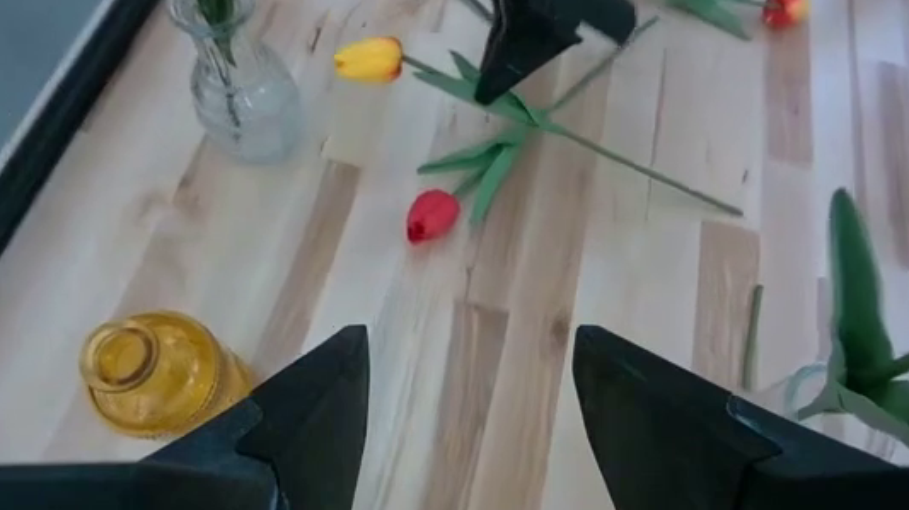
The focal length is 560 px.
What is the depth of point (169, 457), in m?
0.060
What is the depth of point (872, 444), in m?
0.371
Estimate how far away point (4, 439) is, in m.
0.345
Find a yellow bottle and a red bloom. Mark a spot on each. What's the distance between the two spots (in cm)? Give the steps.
Yellow bottle: pixel (164, 377), depth ~ 25.9 cm
Red bloom: pixel (437, 208), depth ~ 38.8 cm
Difference across the image ~ 16.0 cm
Depth difference = 38.8 - 25.9 = 12.9 cm
Distance = sqrt(difference across the image**2 + depth difference**2) = sqrt(16.0**2 + 12.9**2) = 20.6 cm
